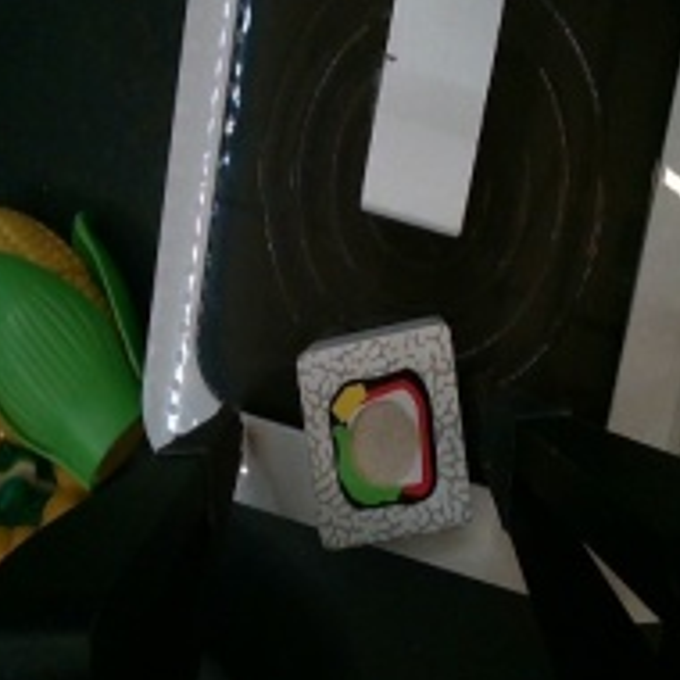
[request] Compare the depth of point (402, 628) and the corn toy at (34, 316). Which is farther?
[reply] Point (402, 628)
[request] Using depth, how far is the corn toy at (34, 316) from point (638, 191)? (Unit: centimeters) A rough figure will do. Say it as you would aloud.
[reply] Seventeen centimetres
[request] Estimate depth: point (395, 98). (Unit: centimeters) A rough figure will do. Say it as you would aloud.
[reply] Eleven centimetres
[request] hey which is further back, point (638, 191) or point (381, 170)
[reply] Point (638, 191)
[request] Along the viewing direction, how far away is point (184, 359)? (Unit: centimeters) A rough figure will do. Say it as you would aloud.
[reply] Sixteen centimetres
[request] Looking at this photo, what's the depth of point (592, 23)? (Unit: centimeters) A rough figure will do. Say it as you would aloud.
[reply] Fourteen centimetres
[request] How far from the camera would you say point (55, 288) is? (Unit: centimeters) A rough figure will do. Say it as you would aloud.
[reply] Sixteen centimetres
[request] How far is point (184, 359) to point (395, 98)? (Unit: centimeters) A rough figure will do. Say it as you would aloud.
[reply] Eight centimetres
